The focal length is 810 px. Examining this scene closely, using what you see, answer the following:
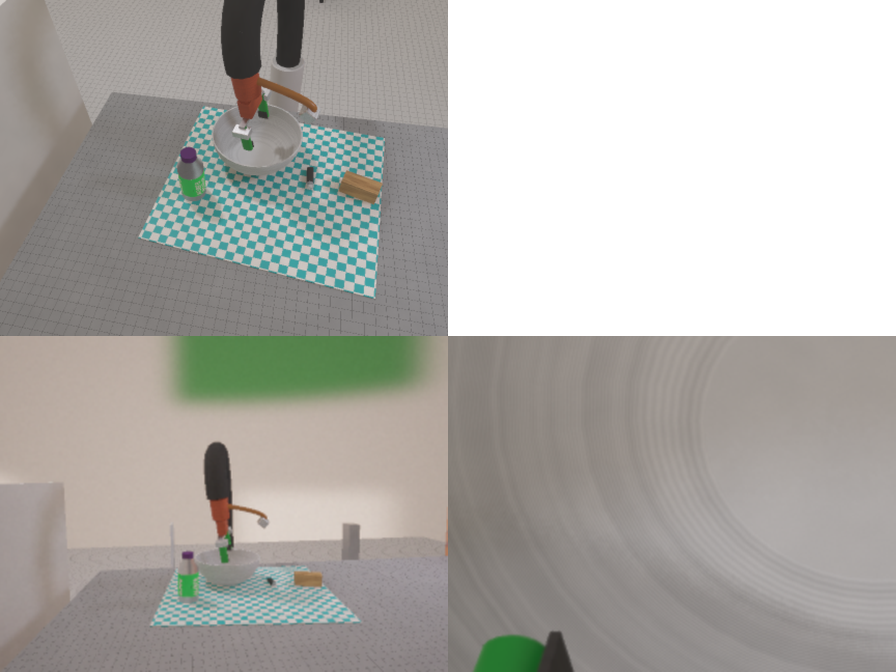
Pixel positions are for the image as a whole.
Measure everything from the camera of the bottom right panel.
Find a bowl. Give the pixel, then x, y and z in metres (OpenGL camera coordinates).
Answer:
(878,500), at (0.049, 0.001, -0.188)

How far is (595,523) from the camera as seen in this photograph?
20.0 cm

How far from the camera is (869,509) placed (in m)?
0.19

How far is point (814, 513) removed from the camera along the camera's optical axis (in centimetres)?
19.6

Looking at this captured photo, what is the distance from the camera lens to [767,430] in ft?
0.61

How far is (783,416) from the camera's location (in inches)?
7.22

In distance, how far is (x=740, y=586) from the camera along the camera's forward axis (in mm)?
211

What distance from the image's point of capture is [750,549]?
0.677ft
